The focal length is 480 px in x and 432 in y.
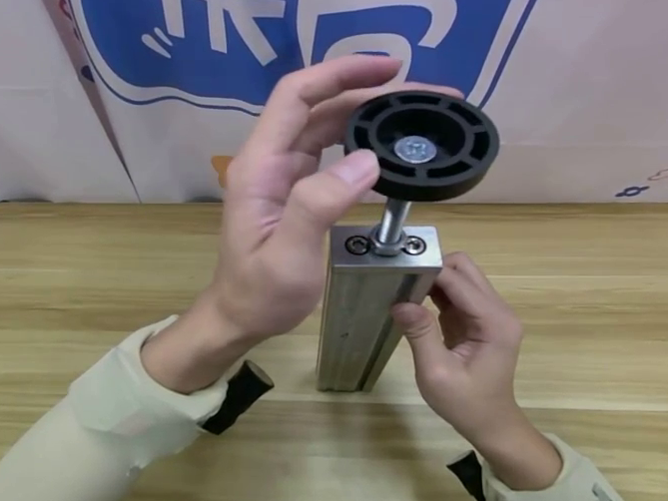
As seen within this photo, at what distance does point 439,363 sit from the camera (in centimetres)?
30.7

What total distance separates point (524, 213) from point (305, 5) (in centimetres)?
44.5

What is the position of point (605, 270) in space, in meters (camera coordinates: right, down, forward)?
(0.333, 0.027, 0.644)

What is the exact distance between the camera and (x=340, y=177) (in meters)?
0.173

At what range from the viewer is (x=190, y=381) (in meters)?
0.235

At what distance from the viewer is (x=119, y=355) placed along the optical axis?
8.96 inches

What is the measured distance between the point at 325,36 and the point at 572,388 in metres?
0.464

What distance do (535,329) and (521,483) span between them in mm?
282

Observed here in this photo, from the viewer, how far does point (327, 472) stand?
19.06 inches

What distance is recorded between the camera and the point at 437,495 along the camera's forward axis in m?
0.483

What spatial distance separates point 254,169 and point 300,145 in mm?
32

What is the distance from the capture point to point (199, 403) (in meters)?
0.238

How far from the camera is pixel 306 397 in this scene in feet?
1.720

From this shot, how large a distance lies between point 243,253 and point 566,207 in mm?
605

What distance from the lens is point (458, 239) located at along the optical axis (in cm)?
65.3

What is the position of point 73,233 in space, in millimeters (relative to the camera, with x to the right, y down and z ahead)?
(-358, -26, 621)

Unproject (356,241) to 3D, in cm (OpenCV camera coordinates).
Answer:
(1.2, -0.6, 26.9)

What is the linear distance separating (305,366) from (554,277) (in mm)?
332
